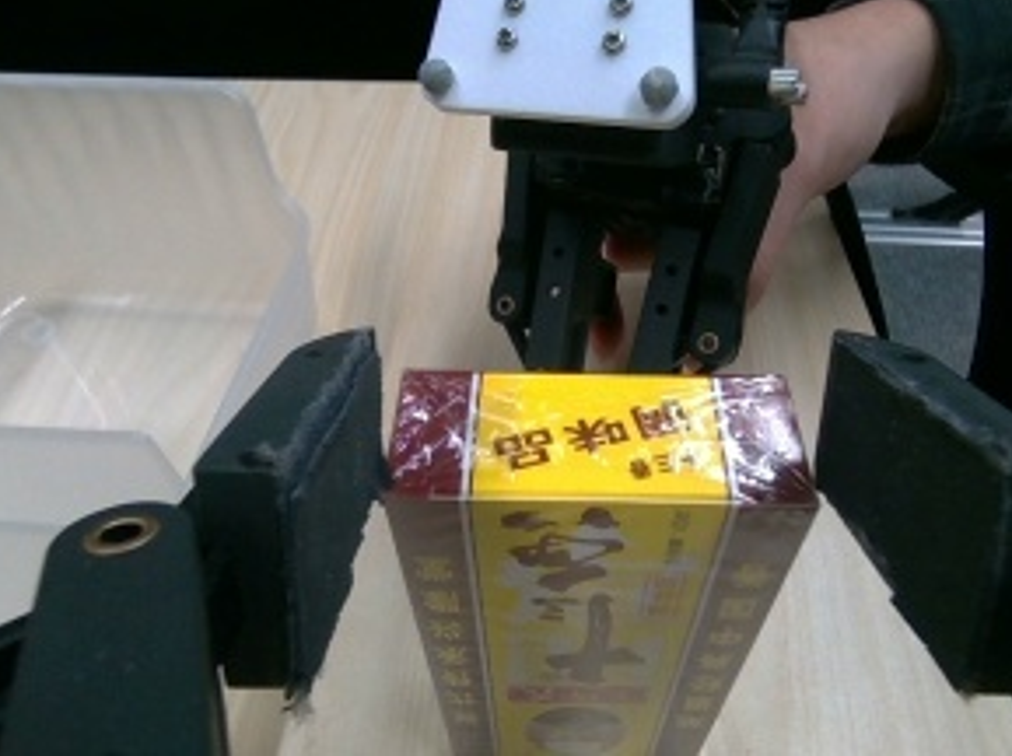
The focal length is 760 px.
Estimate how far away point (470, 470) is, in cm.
9.0
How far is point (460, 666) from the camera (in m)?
0.132
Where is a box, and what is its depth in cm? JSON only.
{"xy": [604, 502], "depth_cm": 8.8}
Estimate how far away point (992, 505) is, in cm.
6.8
